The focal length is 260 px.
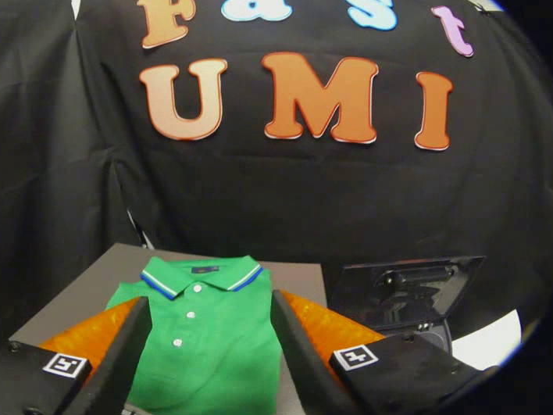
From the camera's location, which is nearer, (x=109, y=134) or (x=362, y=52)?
(x=362, y=52)

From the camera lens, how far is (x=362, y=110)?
0.778m

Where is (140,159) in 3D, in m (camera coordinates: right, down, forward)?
(-0.567, -0.235, 0.958)

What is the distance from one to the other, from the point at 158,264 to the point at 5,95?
806mm

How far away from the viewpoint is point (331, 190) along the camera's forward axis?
3.009ft

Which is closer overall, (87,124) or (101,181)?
(87,124)

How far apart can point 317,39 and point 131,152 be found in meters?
0.899

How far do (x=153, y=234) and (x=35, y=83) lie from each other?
96.8cm

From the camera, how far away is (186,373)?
199 millimetres

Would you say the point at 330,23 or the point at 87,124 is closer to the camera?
the point at 330,23

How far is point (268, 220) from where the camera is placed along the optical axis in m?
1.002

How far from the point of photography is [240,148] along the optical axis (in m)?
0.874

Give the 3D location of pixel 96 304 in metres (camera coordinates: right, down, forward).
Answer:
(-0.233, 0.160, 0.262)

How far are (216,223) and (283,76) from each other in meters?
0.707

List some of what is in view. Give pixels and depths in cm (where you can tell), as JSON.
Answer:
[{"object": "grey table", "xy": [76, 289], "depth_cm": 27.3}, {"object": "folded green polo shirt", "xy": [208, 343], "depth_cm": 24.6}, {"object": "washing machine", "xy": [486, 343]}]

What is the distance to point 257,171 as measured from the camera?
90.9cm

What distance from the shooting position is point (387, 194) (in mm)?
907

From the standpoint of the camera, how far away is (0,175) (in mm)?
419
